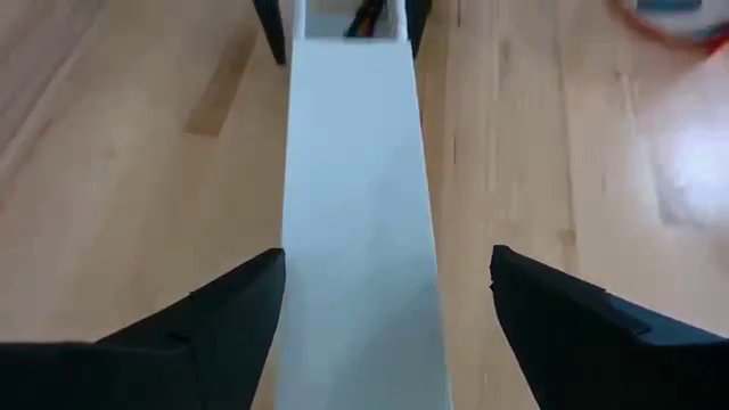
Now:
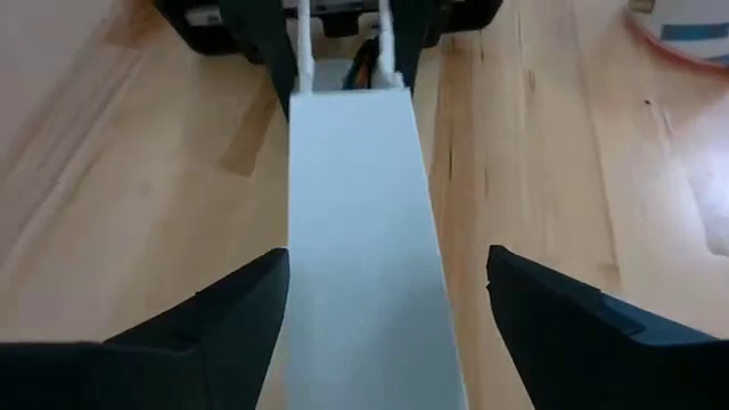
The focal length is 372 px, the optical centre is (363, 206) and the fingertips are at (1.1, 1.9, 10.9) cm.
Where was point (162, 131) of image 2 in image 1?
[128, 84]
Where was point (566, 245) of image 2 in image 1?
[528, 214]
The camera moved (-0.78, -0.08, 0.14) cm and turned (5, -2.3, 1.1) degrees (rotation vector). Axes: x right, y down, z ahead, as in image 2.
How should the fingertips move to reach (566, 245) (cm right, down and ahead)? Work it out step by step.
In image 1: (528, 214)
Lens distortion: small
With the camera's turn undone = (528, 214) rotated by (-5, 2.3, -1.1) degrees = (548, 244)
Disparity in x = 548 - 566 = -18 px
Pixels from centre = 548 - 363 = 185 px
Depth = (focal length * move right - pixels from centre * move ahead) / disparity = (372 * (-0.78) - 185 * 0.14) / (-18) = (-290.16 - 25.9) / (-18) = -316.06 / (-18) = 17.6 cm
Right of the camera = (x - centre x) * depth / focal length = (566 - 363) * 17.6 / 372 = 9.6 cm
Down from the camera = (y - centre y) * depth / focal length = (245 - 206) * 17.6 / 372 = 1.8 cm
Offset = (right, down, depth) - fingertips = (9.6, 1.8, 17.6) - (1.1, 1.9, 10.9) = (8.5, -0.1, 6.7) cm
Is that point where the fingertips would close? no
